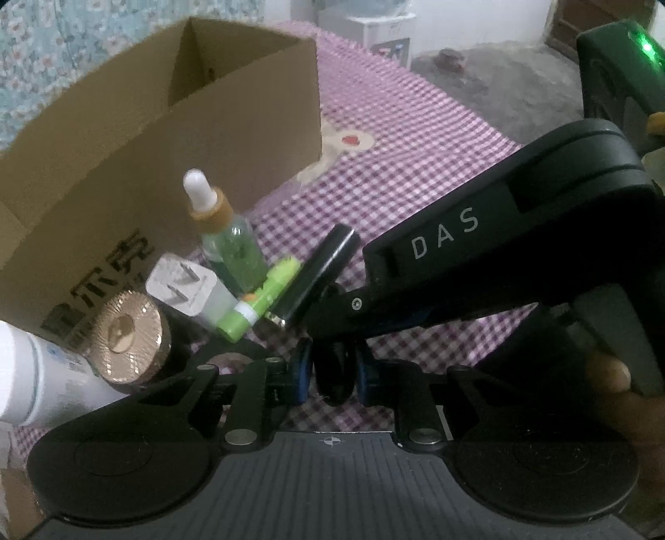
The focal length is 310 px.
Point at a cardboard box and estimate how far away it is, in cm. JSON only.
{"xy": [222, 98], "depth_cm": 15.1}
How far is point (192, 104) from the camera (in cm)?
13.9
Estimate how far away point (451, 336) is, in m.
0.187
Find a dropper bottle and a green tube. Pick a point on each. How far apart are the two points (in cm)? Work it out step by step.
Dropper bottle: at (232, 250), depth ≈ 16.5 cm
Green tube: at (257, 302), depth ≈ 18.2 cm
Gap across the image ≈ 3.2 cm
Depth gap = 18.2 − 16.5 = 1.7 cm
Straight-line distance = √(gap across the image² + depth gap²) = √(3.2² + 1.7²) = 3.6 cm
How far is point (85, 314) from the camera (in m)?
0.169
